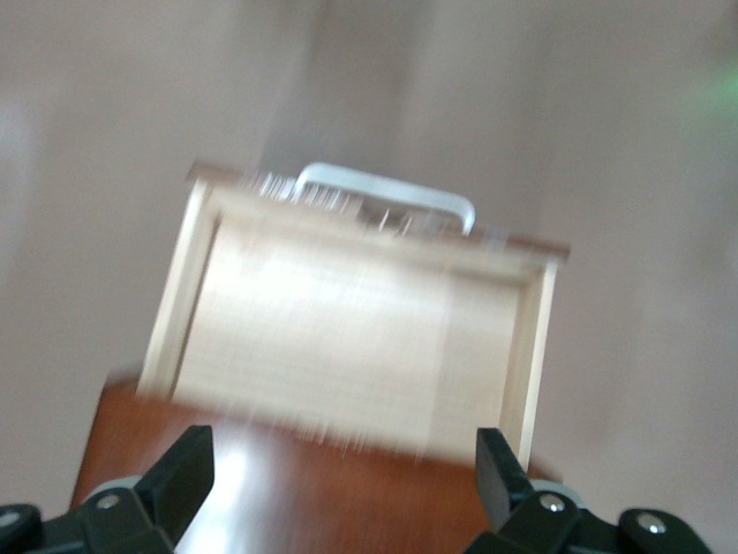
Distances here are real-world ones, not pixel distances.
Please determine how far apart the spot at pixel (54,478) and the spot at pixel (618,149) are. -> 795 mm
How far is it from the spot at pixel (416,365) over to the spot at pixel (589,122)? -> 411 mm
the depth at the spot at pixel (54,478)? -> 504 mm
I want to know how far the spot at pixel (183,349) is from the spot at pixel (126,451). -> 103 mm
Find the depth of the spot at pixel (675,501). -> 565 mm
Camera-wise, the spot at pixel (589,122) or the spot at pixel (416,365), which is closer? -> the spot at pixel (416,365)
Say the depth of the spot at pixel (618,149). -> 582 mm
